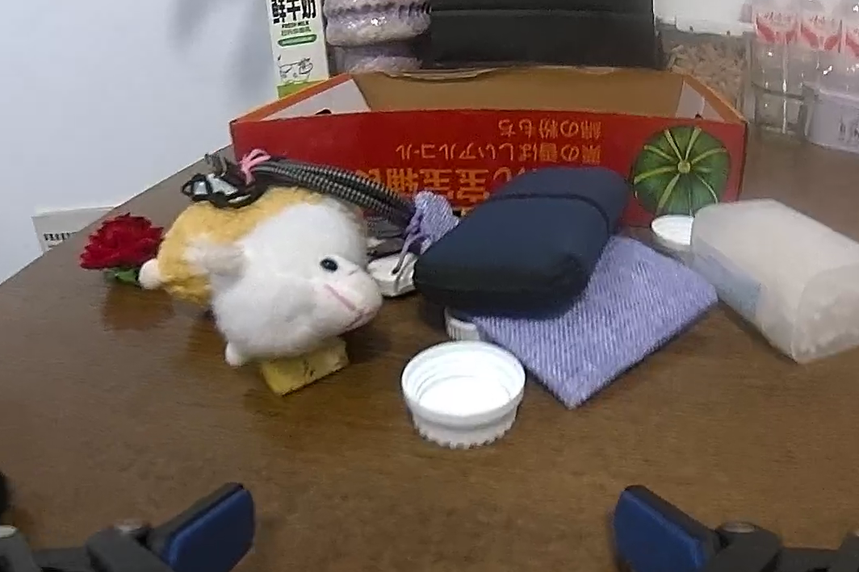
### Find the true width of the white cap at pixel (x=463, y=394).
4.1 cm

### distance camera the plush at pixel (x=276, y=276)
20.9 cm

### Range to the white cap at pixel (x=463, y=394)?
20.2 cm

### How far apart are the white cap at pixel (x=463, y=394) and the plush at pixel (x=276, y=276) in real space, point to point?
7.9 cm

